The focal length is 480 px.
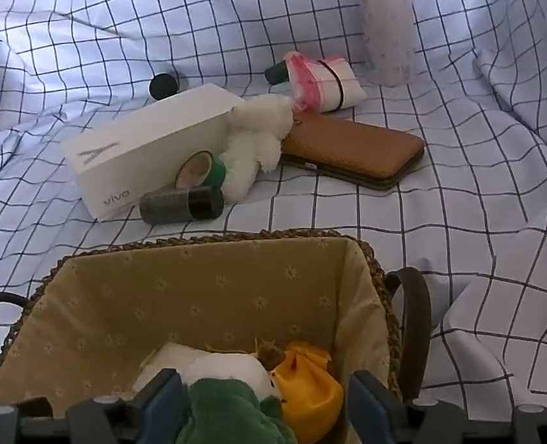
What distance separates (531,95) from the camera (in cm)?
42.3

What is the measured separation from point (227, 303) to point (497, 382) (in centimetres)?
19.3

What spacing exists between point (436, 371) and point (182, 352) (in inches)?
6.83

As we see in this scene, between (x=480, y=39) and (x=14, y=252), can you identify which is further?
(x=480, y=39)

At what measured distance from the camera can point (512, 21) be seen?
0.482m

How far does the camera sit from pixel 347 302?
307 mm

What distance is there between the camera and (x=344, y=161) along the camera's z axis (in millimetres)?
402

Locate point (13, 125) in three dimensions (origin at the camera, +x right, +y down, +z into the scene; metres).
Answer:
(-0.359, -0.141, 0.597)

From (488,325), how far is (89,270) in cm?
28.8

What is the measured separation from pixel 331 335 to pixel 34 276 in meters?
0.253

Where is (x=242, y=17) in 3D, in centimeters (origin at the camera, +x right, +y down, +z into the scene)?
(-4.1, -27.4, 60.6)

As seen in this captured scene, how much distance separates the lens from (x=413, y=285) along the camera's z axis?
0.230 meters

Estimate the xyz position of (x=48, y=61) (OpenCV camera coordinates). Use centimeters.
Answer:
(-31.8, -23.3, 61.1)

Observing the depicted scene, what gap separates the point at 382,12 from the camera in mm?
513

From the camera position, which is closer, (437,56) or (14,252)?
(14,252)

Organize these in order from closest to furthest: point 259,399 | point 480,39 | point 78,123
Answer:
1. point 259,399
2. point 480,39
3. point 78,123

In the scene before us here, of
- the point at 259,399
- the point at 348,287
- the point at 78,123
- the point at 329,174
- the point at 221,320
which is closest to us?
the point at 259,399

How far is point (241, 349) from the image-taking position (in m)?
0.348

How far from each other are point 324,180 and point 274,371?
187mm

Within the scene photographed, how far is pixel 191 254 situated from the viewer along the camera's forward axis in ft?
1.089

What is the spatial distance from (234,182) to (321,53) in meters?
0.298

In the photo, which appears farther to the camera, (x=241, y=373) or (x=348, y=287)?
(x=348, y=287)

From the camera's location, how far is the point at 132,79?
0.647 meters
